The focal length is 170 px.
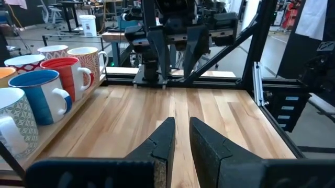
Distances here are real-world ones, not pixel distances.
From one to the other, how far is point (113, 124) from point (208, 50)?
31.1cm

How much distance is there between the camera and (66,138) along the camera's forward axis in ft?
1.307

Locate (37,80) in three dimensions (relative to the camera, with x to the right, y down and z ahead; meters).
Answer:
(-0.293, -0.033, 0.373)

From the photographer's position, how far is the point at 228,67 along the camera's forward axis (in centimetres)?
289.7

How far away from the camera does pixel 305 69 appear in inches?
24.89

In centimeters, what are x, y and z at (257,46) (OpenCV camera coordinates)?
(29.4, -16.1, 55.7)

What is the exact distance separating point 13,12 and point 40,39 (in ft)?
3.240

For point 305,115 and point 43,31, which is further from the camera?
point 43,31

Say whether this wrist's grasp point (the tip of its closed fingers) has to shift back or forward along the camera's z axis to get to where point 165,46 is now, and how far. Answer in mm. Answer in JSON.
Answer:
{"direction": "forward", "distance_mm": 158}

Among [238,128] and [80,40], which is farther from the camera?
[80,40]

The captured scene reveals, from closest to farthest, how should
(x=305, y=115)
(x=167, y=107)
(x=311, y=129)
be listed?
1. (x=167, y=107)
2. (x=311, y=129)
3. (x=305, y=115)

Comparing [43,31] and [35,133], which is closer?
[35,133]

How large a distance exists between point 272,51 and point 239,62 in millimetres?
1014

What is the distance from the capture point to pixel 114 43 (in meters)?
1.653

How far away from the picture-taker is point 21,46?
362.1 centimetres

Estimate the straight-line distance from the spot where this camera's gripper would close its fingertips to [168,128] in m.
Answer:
0.026

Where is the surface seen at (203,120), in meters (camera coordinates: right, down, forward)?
(0.098, 0.070, 0.473)

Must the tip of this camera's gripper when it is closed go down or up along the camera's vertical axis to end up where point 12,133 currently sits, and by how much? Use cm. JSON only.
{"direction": "down", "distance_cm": 3.9}

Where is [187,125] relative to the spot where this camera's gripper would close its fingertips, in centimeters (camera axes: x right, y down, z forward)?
(3.9, 6.2, 34.4)

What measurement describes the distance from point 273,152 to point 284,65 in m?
2.964

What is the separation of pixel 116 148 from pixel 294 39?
120.19 inches

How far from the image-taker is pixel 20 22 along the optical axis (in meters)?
4.416

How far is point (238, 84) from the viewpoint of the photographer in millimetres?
634

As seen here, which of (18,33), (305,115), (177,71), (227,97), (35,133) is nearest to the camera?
(35,133)

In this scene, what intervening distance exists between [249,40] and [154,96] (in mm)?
369

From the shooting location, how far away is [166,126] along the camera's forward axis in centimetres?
9.0

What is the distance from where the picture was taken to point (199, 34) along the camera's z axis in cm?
24.8
